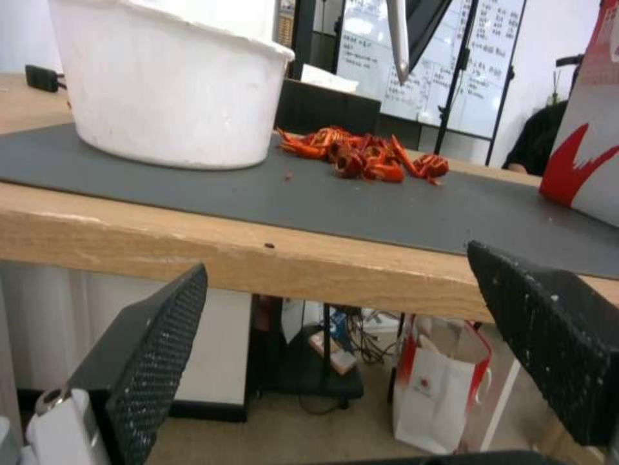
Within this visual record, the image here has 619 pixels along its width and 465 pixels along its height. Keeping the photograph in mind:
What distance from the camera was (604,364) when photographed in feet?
0.218

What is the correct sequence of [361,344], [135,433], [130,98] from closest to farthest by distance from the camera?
1. [135,433]
2. [130,98]
3. [361,344]

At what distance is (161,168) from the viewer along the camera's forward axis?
0.259 m

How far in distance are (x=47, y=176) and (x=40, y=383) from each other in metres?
1.023

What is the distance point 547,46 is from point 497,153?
2.391 feet

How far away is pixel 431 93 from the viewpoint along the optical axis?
100.03 inches

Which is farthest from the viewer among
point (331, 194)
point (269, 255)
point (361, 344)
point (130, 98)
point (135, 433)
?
point (361, 344)

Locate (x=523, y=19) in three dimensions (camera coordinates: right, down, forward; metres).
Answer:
(1.746, -1.322, 2.540)

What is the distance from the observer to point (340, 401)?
46.31 inches

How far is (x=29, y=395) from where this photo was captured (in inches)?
36.47

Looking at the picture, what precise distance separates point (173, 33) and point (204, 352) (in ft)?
2.815

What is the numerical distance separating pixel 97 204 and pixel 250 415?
3.287ft

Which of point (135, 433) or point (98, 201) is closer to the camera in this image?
point (135, 433)

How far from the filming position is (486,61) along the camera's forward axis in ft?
8.483

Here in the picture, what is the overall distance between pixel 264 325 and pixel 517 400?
1.113m

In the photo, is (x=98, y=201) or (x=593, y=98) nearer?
(x=98, y=201)

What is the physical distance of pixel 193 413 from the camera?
1012 mm

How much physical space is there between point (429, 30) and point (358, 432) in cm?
105.8

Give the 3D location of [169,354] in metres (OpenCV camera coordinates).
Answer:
(-0.039, 0.025, 0.088)

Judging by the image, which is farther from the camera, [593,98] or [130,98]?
[593,98]

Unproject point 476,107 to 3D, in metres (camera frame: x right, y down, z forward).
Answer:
(1.439, -0.826, 2.683)

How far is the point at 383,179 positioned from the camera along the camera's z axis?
391 millimetres

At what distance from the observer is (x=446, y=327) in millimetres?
1072
